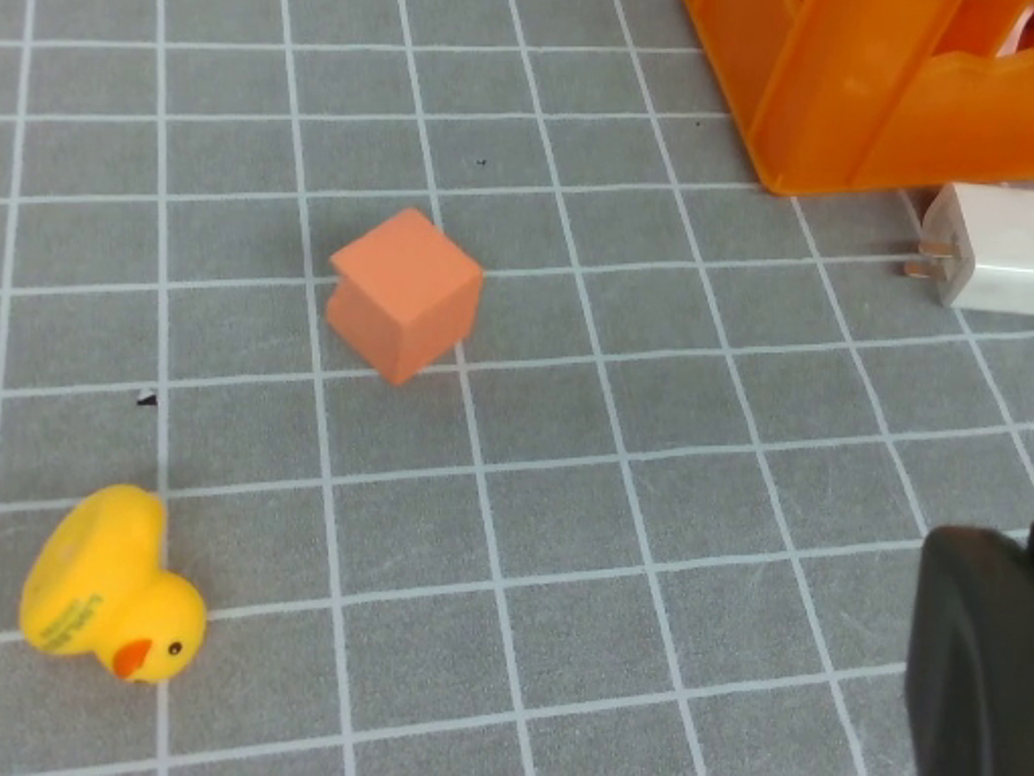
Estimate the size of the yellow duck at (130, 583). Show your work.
True span ≈ 4.6 cm
Endpoints: (41, 552), (204, 609)
Apparent span = √((204 − 41)² + (609 − 552)²) = 173 px
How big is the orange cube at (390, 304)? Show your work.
True span ≈ 4.9 cm
Endpoints: (351, 344), (453, 243)
Apparent span = √((453 − 351)² + (344 − 243)²) = 144 px
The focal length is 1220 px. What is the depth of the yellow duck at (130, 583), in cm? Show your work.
Depth = focal length × true span / apparent span = 1220 × 4.6 / 173 = 32.4 cm
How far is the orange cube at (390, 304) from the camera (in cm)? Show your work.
Depth = focal length × true span / apparent span = 1220 × 4.9 / 144 = 41.5 cm
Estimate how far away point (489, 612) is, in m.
0.368
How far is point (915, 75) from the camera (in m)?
0.440
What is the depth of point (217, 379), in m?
0.399
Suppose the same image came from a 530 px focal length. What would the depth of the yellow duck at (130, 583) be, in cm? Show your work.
Depth = focal length × true span / apparent span = 530 × 4.6 / 173 = 14.1 cm
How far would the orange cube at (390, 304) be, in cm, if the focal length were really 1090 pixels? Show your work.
Depth = focal length × true span / apparent span = 1090 × 4.9 / 144 = 37.1 cm
